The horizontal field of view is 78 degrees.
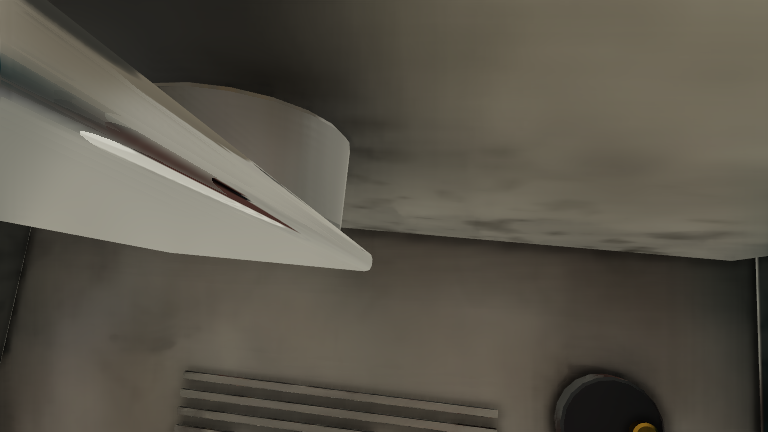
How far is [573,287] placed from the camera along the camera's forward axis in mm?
295

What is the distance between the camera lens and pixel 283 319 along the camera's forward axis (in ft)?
1.012

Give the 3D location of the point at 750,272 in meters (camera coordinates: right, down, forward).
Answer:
(0.221, 0.034, 0.286)

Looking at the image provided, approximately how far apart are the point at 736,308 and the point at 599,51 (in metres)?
0.287

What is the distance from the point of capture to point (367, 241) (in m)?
0.312

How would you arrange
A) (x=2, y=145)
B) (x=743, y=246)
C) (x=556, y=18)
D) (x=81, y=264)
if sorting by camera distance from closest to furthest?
(x=2, y=145) < (x=556, y=18) < (x=743, y=246) < (x=81, y=264)

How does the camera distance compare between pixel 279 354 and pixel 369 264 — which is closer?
pixel 369 264

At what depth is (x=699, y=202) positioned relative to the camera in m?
0.155

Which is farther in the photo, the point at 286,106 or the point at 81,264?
the point at 81,264

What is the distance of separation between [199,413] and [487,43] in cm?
30.3

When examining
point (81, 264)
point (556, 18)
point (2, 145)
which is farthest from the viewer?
point (81, 264)

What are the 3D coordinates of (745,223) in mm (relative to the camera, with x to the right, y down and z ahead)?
(135, 3, 178)

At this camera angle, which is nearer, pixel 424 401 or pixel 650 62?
pixel 650 62

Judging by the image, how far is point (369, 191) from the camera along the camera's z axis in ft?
0.617

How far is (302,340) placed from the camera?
0.305m

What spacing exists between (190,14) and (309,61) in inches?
0.81

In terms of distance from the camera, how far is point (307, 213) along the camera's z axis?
0.072m

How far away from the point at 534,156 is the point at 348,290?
0.203 metres

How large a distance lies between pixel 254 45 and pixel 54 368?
335 mm

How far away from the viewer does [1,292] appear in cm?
31.7

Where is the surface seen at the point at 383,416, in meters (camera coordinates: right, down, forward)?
(0.000, 0.122, 0.289)

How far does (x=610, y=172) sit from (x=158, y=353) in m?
0.296

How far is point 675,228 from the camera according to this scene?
7.86 inches
